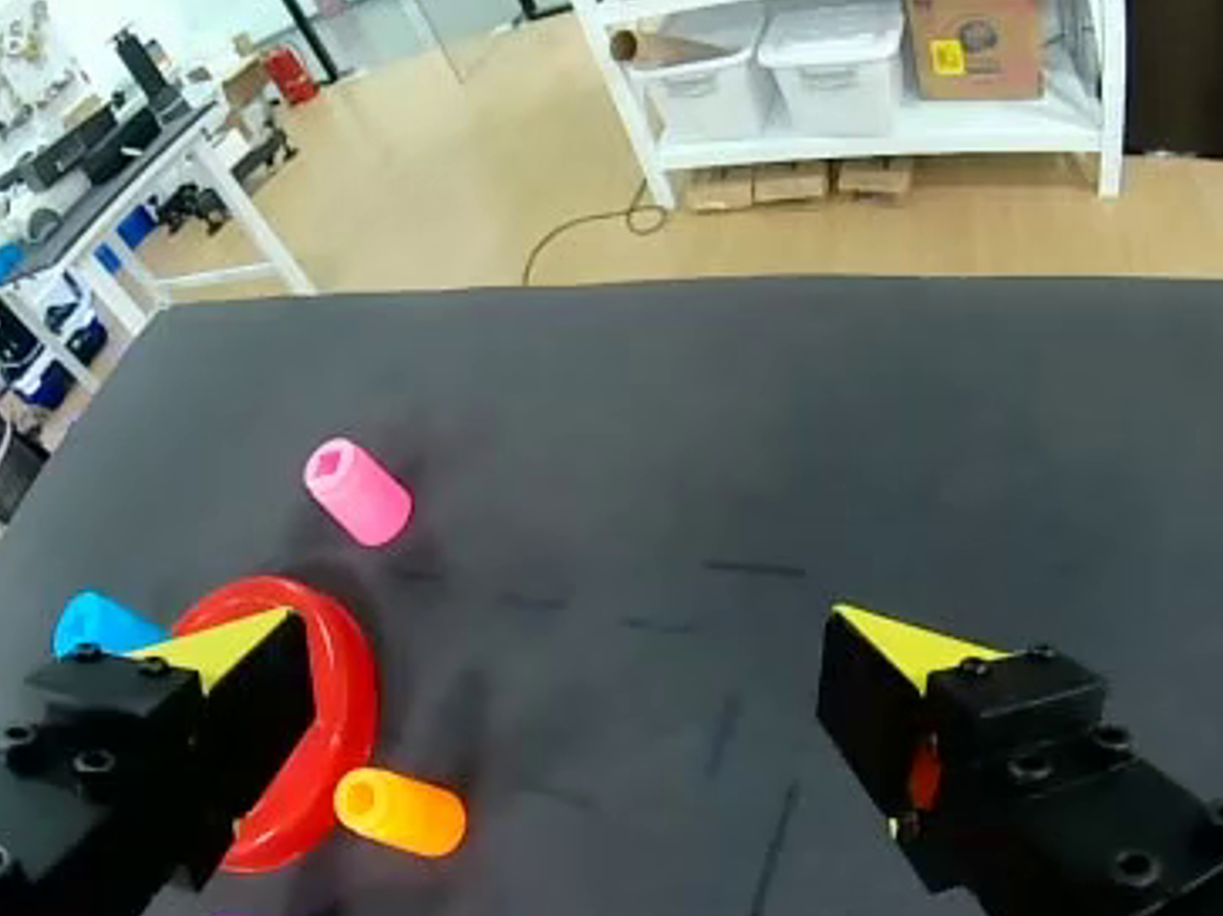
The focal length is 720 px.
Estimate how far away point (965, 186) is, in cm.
141.0
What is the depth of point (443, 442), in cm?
42.5
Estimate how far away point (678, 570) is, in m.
0.310
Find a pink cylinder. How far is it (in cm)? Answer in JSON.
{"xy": [341, 476], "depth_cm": 35.4}
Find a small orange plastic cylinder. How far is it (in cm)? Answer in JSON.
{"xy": [385, 806], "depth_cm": 22.2}
